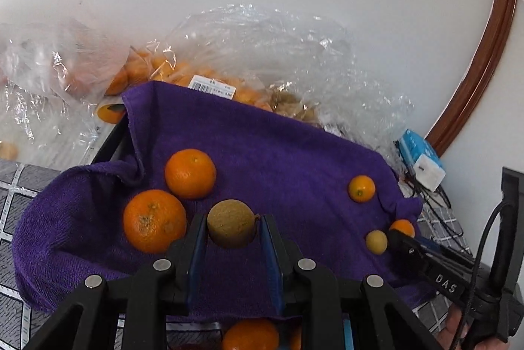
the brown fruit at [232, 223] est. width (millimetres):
25
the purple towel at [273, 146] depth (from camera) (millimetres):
263
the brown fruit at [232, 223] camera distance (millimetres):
109
